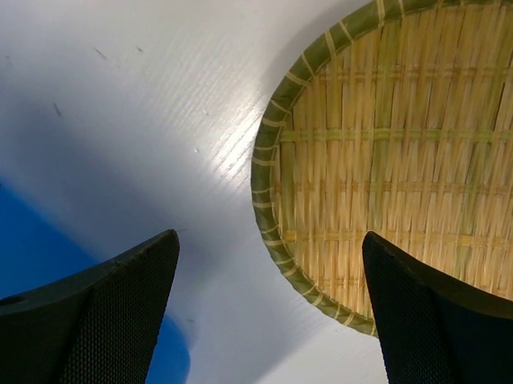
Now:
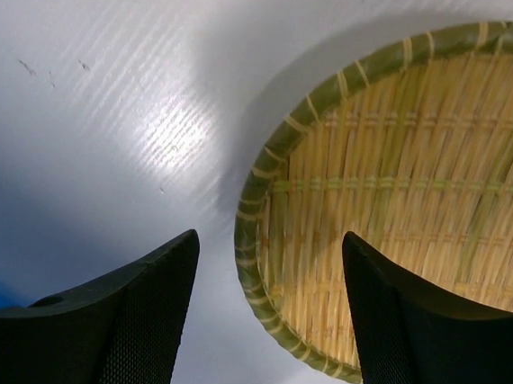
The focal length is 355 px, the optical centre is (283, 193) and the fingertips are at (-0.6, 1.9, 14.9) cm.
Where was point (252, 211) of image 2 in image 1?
[265, 157]
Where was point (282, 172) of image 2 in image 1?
[287, 122]
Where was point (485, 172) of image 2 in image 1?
[474, 120]
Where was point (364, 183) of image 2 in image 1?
[361, 133]
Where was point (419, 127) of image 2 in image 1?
[405, 78]
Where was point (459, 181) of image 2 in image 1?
[450, 130]
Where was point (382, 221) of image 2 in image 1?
[383, 172]
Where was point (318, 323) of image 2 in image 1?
[329, 271]
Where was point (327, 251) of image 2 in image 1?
[334, 200]
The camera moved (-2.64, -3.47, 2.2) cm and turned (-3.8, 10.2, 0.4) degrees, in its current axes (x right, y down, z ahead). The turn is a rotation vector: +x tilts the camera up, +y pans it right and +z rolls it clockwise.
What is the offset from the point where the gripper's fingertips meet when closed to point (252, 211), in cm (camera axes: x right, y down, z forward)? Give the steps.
Match in image 1: (265, 157)
Lens distortion: small
Corrected for the turn = (265, 157) rotated by (3.8, -10.2, -0.4) degrees = (200, 132)
Shift in y = 132 - 211 = -79 px
Pixels from centre = 132 - 193 = -61 px
Depth = (focal length × move down - pixels from centre × move ahead) / shift = (355 × (-3.47) - (-61) × 2.2) / (-79) = (-1231.85 - (-134.2)) / (-79) = -1097.65 / (-79) = 13.9 cm
Right of the camera = (x - centre x) × depth / focal length = (252 - 283) × 13.9 / 355 = -1.2 cm
Down from the camera = (y - centre y) × depth / focal length = (211 - 193) × 13.9 / 355 = 0.7 cm
From the fingertips = (right, down, depth) - fingertips = (-1.2, 0.7, 13.9) - (-0.6, 1.9, 14.9) = (-0.6, -1.2, -1.0) cm
Is that point where the fingertips would close? maybe
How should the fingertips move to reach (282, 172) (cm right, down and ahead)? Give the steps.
Match in image 1: (287, 122)
Lens distortion: small
Corrected for the turn = (287, 122) rotated by (3.8, -10.2, -0.4) degrees = (222, 96)
Shift in y = 96 - 172 = -76 px
Pixels from centre = 96 - 193 = -97 px
Depth = (focal length × move down - pixels from centre × move ahead) / shift = (355 × (-3.47) - (-97) × 2.2) / (-76) = (-1231.85 - (-213.4)) / (-76) = -1018.45 / (-76) = 13.4 cm
Right of the camera = (x - centre x) × depth / focal length = (282 - 283) × 13.4 / 355 = 0.0 cm
Down from the camera = (y - centre y) × depth / focal length = (172 - 193) × 13.4 / 355 = -0.8 cm
From the fingertips = (right, down, depth) - fingertips = (0.0, -0.8, 13.4) - (-0.6, 1.9, 14.9) = (0.6, -2.7, -1.5) cm
Is that point where the fingertips would close? no
